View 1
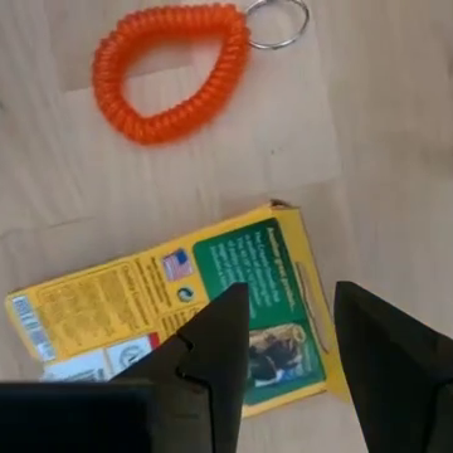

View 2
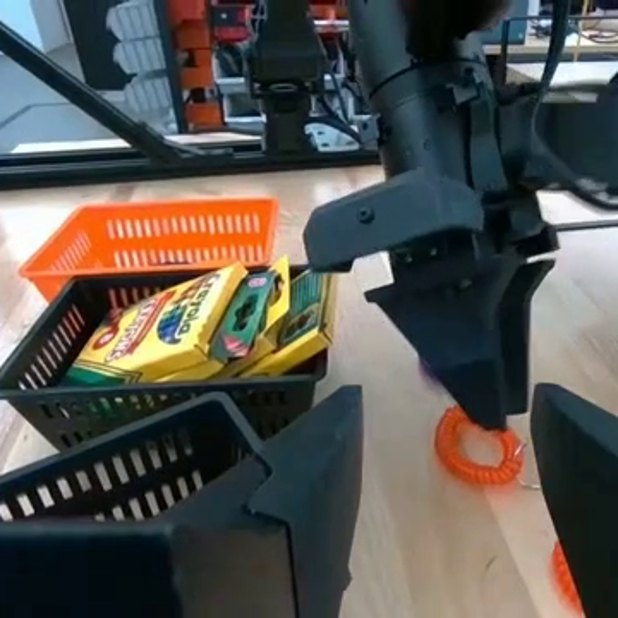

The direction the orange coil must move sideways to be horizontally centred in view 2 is left.
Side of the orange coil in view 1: left.
